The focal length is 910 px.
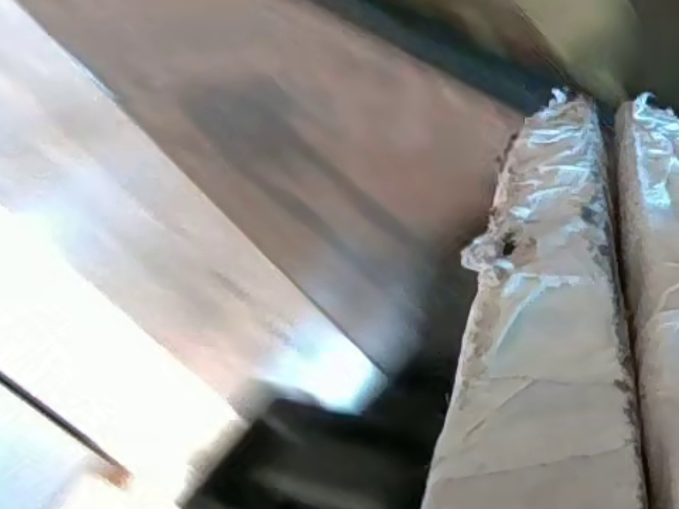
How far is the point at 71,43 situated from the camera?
735 millimetres

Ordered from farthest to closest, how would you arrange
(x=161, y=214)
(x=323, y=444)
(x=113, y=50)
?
(x=161, y=214)
(x=113, y=50)
(x=323, y=444)

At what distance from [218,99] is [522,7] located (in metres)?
0.302

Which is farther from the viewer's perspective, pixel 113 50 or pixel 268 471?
pixel 113 50

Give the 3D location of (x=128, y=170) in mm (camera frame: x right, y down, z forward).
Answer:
(-184, -76, 873)

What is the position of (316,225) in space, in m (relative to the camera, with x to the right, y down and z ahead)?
(-0.016, -0.023, 0.758)

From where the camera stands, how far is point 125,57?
0.707 meters

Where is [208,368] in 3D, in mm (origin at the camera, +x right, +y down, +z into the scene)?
(-161, 147, 1255)

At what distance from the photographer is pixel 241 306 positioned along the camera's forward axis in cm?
100.2

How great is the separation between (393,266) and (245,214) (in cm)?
14.9

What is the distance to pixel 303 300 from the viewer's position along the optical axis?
90.5 cm

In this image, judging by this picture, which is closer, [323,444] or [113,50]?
[323,444]

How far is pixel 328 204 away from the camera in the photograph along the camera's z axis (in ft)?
2.335

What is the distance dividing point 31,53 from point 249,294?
0.314m

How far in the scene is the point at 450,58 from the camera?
19.32 inches

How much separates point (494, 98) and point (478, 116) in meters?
0.023

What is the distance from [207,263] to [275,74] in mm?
381

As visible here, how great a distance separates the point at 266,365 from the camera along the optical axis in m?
1.121

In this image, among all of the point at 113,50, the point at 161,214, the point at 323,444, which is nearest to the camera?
the point at 323,444

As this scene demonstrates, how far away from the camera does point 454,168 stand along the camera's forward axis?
1.890 ft

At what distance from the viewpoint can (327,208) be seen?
0.721m
